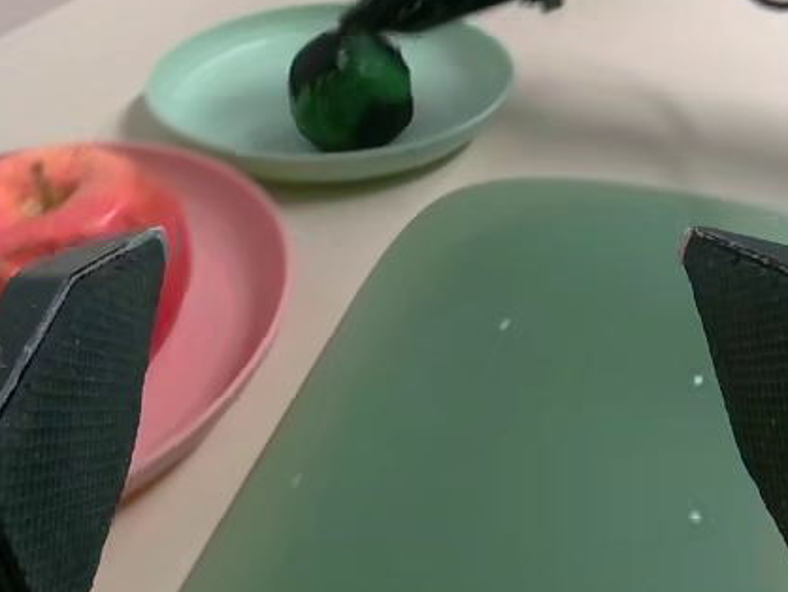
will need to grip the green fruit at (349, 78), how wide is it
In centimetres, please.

Roughly 5.4 cm

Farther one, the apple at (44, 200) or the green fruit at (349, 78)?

The green fruit

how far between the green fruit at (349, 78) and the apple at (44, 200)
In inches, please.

Roughly 5.8 in

